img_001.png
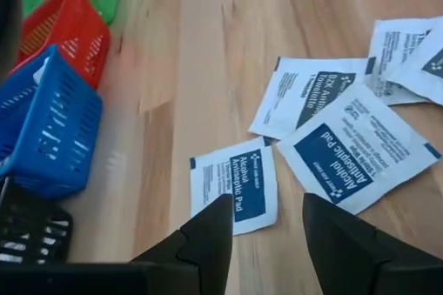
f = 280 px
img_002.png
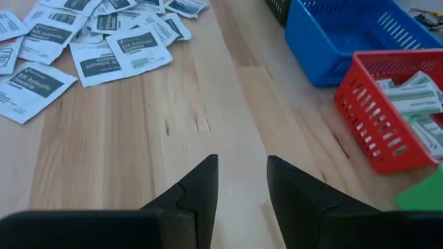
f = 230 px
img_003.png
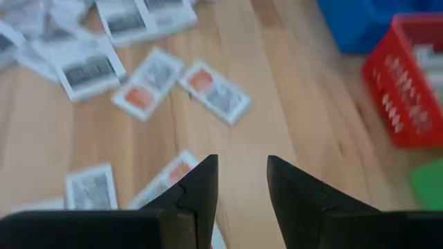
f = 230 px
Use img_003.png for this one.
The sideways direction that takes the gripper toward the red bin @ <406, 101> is right.
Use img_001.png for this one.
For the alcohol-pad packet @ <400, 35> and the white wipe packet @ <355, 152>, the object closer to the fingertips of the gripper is the white wipe packet.
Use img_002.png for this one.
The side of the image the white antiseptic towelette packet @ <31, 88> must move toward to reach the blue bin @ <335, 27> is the right.
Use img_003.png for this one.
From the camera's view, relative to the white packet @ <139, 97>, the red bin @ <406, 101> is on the right.
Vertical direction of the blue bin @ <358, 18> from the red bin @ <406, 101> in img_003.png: up
